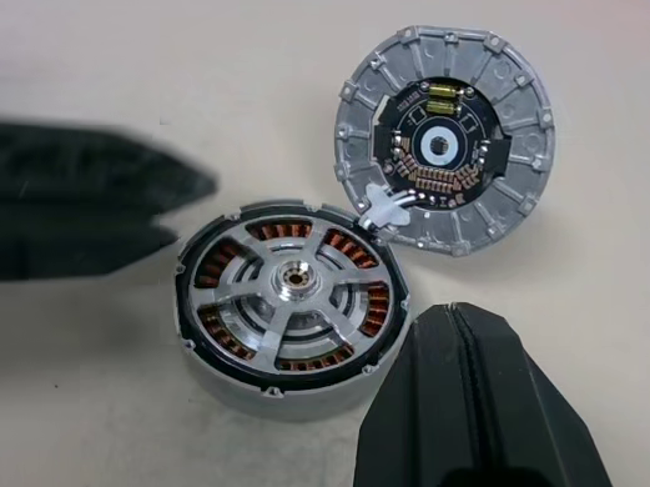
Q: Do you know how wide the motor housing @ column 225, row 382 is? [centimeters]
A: 8.8 cm wide.
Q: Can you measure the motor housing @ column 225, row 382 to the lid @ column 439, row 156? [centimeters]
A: I get 12.1 cm.
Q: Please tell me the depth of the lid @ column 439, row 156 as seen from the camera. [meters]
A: I'd say 0.205 m.
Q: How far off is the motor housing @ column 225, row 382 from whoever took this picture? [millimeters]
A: Roughly 174 mm from the viewpoint.
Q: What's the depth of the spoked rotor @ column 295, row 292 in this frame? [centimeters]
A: 19.3 cm.
